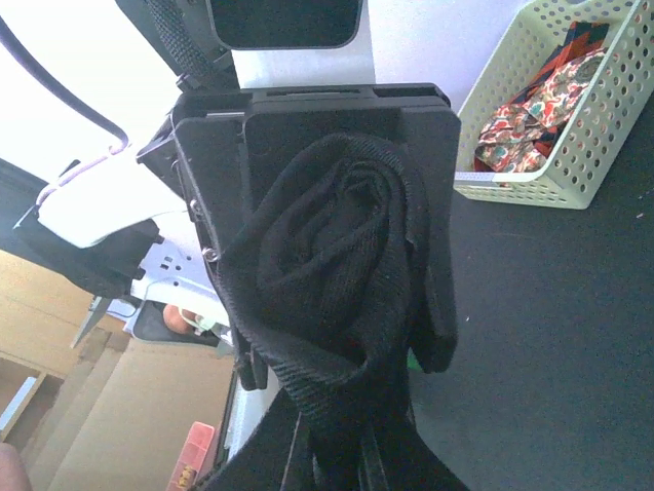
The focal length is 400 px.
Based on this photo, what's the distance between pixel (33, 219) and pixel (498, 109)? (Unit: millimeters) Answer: Around 564 millimeters.
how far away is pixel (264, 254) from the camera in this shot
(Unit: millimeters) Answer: Somewhere near 83 millimeters.
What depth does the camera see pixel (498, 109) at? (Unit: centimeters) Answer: 55.0 centimeters, roughly.
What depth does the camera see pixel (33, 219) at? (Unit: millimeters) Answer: It's 366 millimeters away.
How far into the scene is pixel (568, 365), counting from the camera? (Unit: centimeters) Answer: Depth: 35.4 centimeters.
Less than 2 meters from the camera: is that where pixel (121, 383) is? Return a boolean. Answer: false
